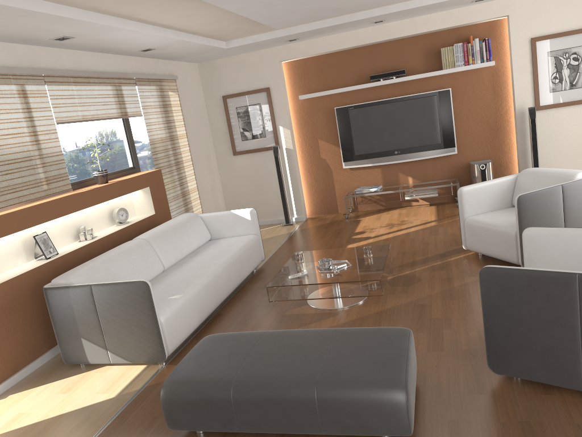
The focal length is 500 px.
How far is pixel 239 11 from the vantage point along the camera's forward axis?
14.3ft

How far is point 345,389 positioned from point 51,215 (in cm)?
305

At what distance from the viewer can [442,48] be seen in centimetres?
672

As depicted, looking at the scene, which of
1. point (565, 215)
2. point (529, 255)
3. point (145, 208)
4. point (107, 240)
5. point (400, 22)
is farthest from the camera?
point (400, 22)

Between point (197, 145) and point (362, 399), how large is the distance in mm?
5430

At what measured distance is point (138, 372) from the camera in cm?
354

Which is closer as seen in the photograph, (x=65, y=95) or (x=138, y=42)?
(x=65, y=95)

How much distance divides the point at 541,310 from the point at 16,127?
3.97 metres

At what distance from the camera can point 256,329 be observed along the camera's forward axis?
394 centimetres

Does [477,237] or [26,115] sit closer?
[26,115]

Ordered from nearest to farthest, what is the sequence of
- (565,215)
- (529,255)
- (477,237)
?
1. (529,255)
2. (565,215)
3. (477,237)

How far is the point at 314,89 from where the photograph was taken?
729 centimetres

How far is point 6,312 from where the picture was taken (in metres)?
3.70

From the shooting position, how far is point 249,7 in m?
4.28

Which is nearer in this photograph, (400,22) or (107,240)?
(107,240)

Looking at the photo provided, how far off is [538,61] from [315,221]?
3.53 metres

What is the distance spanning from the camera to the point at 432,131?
6917 mm

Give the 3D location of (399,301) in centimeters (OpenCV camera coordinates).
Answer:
(86, 66, 400)

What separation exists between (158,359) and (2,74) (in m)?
2.57

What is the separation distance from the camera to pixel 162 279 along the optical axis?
4.37 meters

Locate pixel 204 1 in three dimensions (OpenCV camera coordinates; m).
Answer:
(-0.72, -1.79, 4.16)

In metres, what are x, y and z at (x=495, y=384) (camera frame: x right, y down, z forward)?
(1.10, 0.89, 2.71)

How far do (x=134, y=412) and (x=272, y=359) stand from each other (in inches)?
40.1
